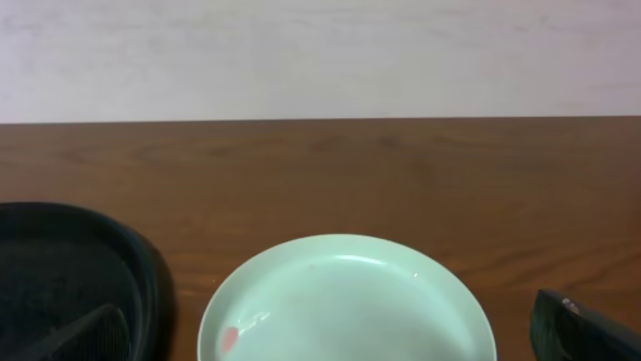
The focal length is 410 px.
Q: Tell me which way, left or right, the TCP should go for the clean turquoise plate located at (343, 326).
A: right
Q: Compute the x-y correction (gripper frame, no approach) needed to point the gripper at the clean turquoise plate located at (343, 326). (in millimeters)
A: 18 to the right / 146 down
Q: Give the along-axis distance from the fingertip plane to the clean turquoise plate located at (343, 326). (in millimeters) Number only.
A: 153
